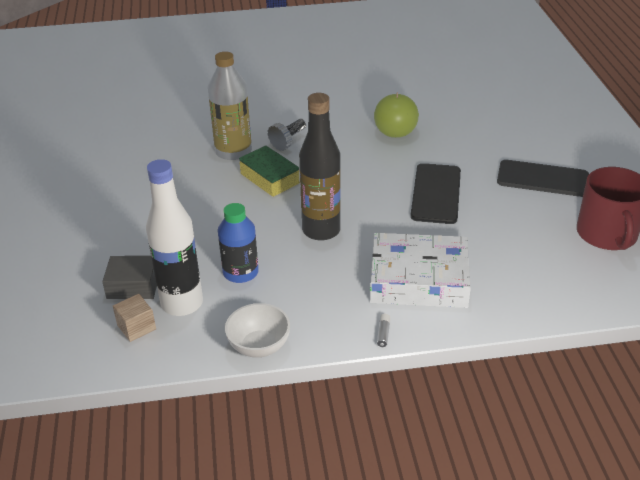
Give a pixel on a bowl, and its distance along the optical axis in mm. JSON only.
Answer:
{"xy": [257, 329], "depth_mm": 1146}

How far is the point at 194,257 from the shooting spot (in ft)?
3.729

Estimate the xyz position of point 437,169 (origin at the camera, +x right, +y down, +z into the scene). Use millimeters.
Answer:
(197, -118, 1421)

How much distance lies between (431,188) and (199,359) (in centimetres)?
49.4

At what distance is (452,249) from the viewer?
1215 mm

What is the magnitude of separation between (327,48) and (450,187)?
21.51 inches

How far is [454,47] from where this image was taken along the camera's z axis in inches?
69.85

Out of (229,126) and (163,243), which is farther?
(229,126)

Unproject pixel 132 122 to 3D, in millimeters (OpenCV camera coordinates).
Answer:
(-347, -217, 1569)

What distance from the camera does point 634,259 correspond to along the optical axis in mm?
1250

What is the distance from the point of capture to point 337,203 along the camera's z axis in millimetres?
1268

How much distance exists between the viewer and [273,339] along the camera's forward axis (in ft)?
3.718

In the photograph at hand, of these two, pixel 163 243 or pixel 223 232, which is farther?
pixel 223 232

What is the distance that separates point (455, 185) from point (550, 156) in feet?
0.649

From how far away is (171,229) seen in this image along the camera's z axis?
108.5 cm

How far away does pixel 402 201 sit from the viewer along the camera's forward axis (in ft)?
4.490

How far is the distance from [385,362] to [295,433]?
2.735 feet

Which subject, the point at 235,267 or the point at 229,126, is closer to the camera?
the point at 235,267
